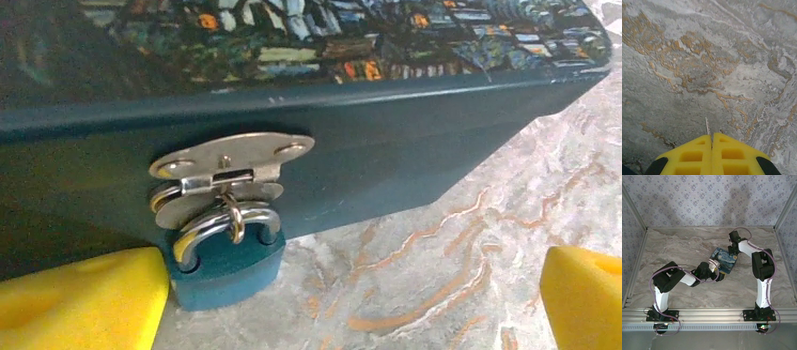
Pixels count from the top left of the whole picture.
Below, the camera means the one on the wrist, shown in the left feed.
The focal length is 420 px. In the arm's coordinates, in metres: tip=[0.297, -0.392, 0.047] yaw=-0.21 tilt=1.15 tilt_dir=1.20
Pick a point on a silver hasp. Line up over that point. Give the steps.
Silver hasp: pixel (229, 159)
Spot straight below the gripper: (319, 302)
Offset right in the picture ≈ -0.031 m
Offset up in the picture ≈ 0.005 m
Picture right, in the arm's axes = (cos(yaw), sin(yaw)) = (cos(-0.21), sin(-0.21)) = (0.978, -0.208)
Picture up, in the arm's axes = (-sin(yaw), cos(yaw)) = (0.208, 0.978)
Move = offset right · picture right + offset up · picture up = -0.031 · (0.978, -0.208) + 0.005 · (0.208, 0.978) = (-0.029, 0.011) m
Target = tip + move = (0.297, -0.392) + (-0.029, 0.011) = (0.268, -0.381) m
Distance to move = √((-0.029)² + 0.011²) = 0.031 m
Already lined up (within 0.02 m)? 0.031 ≥ 0.02, so no
